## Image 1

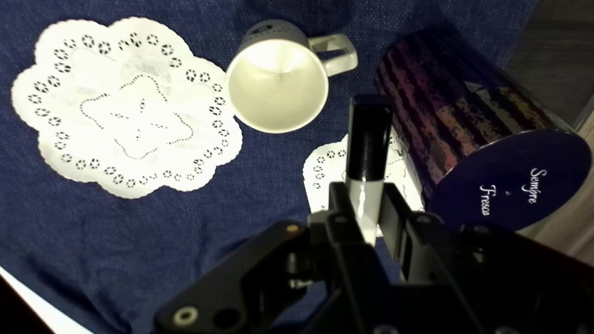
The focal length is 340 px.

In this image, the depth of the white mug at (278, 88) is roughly 35.9 centimeters.
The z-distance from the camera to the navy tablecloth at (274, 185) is 52.4 centimeters.
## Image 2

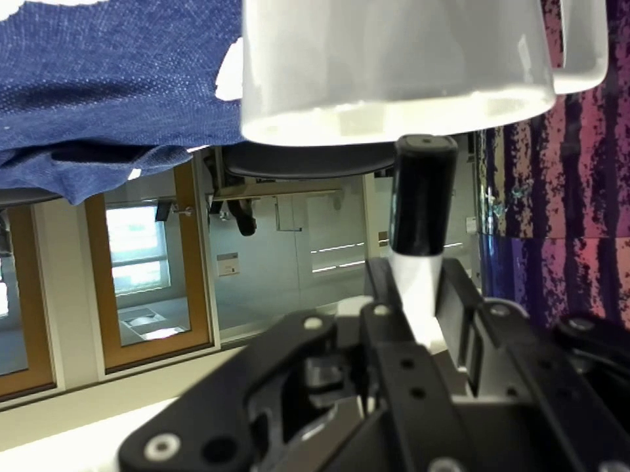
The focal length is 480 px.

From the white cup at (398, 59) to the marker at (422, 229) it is 6.0 centimeters.
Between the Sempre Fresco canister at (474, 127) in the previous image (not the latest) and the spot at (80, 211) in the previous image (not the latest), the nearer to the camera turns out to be the Sempre Fresco canister at (474, 127) in the previous image (not the latest).
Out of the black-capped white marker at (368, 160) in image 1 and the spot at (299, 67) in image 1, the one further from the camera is the spot at (299, 67) in image 1.
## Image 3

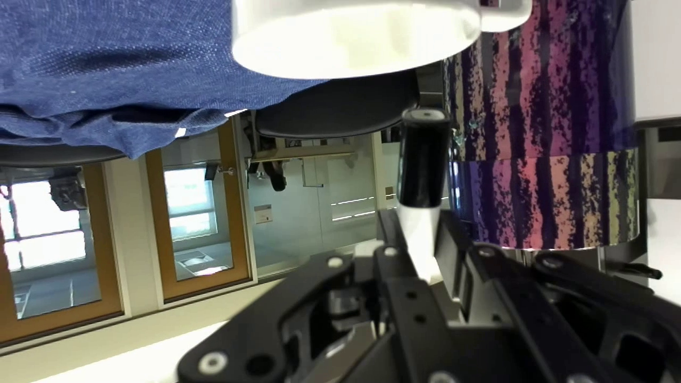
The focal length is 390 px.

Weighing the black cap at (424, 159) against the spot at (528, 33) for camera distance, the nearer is the black cap at (424, 159).
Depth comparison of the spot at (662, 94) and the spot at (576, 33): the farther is the spot at (662, 94).
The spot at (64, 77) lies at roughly 41.1 centimeters from the camera.
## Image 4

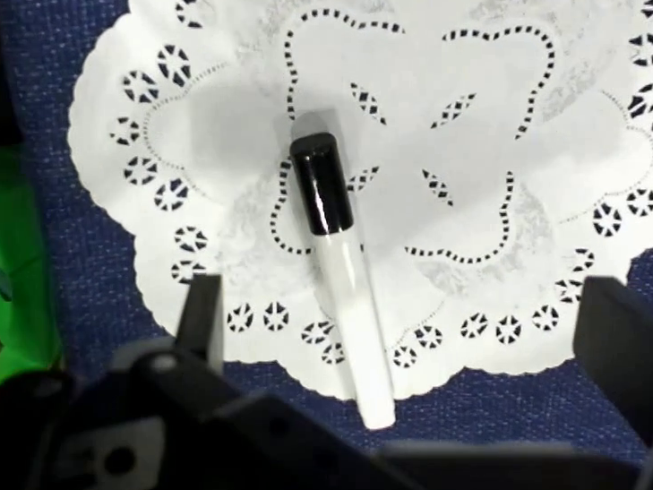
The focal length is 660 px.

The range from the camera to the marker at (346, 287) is 26.6 centimeters.
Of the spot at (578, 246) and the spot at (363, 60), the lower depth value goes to the spot at (363, 60).
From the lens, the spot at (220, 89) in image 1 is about 39.9 centimeters away.
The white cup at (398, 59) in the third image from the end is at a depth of 11.4 centimeters.
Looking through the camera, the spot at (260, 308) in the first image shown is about 10.3 centimeters away.
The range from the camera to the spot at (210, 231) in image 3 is 446.4 centimeters.
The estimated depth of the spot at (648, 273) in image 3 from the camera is 263.8 centimeters.
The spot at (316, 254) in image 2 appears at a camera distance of 546.8 centimeters.
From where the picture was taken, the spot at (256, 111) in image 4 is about 23.5 centimeters away.
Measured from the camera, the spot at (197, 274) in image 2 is 453.3 centimeters away.
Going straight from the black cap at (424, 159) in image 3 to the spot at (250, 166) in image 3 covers 478.8 centimeters.
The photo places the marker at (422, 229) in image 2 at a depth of 15.6 centimeters.
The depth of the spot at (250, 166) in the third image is 478.8 centimeters.
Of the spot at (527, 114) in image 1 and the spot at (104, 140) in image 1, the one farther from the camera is the spot at (104, 140) in image 1.
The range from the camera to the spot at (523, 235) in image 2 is 24.9 centimeters.
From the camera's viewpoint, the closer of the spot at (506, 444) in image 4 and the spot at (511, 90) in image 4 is the spot at (511, 90) in image 4.
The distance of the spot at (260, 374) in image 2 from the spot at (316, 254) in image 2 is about 537.1 centimeters.
